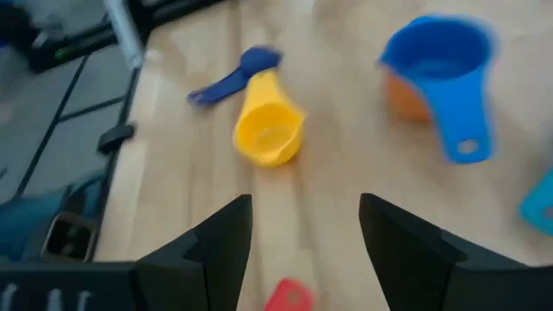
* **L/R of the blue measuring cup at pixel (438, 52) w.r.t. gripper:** right
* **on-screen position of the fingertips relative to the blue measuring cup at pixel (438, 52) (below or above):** below
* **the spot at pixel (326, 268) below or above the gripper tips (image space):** below
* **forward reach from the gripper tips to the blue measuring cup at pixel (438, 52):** 18.0 cm
